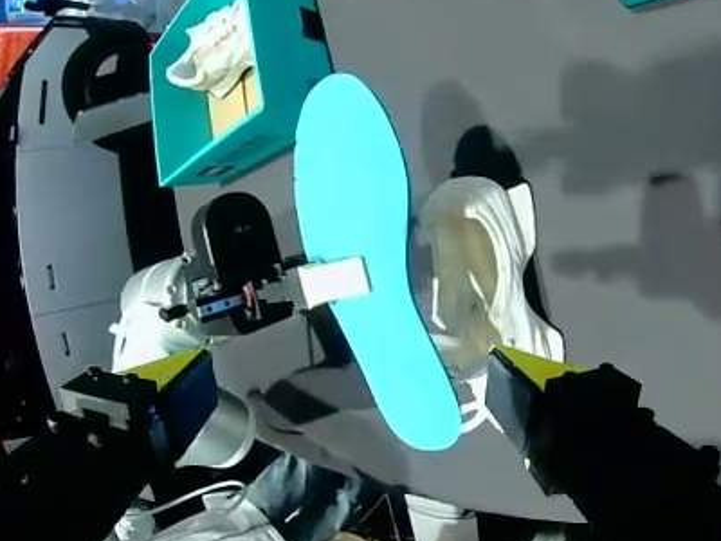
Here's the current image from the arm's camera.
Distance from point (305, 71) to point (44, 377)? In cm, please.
It comes to 249.6cm.
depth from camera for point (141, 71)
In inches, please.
Approximately 89.5in.
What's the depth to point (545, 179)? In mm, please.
Estimated at 354mm.
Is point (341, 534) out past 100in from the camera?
No.
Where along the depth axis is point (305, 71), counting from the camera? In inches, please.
Somewhere near 17.9in.
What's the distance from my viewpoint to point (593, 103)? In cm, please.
30.0cm.
